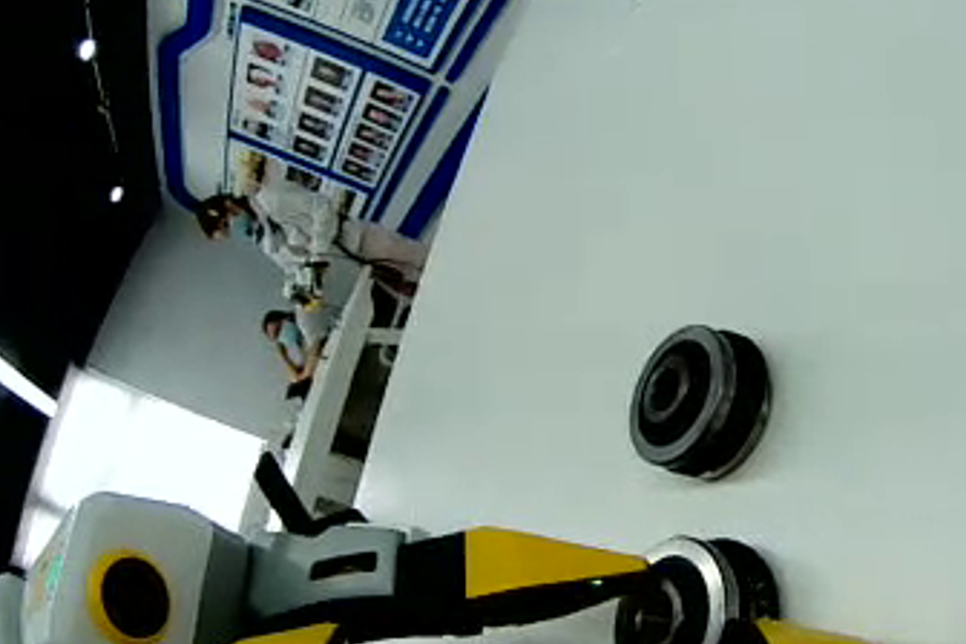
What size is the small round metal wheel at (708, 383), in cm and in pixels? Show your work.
Physical size: about 4.0 cm
Edge pixels: (675, 469), (730, 330)
Size in the image = sqrt((730 - 675)^2 + (469 - 330)^2) = 149 px
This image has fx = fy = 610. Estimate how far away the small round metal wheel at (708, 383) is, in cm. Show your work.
Depth = focal length * physical size / size in the image = 610 * 4.0 / 149 = 16.4 cm
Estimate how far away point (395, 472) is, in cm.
53.4
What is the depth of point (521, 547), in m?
0.149
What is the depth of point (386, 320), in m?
2.120
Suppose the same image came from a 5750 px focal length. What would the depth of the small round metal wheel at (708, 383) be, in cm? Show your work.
Depth = focal length * physical size / size in the image = 5750 * 4.0 / 149 = 154.4 cm
